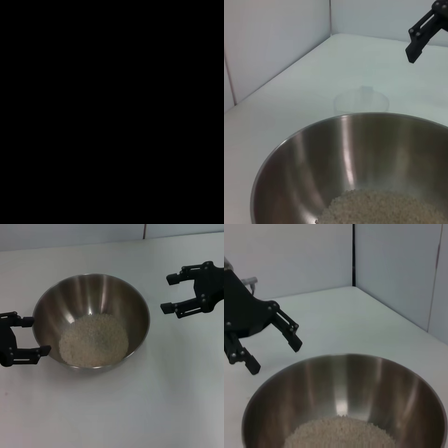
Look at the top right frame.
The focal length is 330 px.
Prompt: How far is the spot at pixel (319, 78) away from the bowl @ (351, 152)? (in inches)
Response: 12 inches

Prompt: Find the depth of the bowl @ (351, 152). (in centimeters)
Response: 38 centimeters

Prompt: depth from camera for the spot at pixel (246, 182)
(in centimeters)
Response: 41 centimeters

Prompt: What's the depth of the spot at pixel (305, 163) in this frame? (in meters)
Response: 0.34 meters

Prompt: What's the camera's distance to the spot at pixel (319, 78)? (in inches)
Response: 25 inches

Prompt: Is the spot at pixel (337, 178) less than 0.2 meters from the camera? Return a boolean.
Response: False

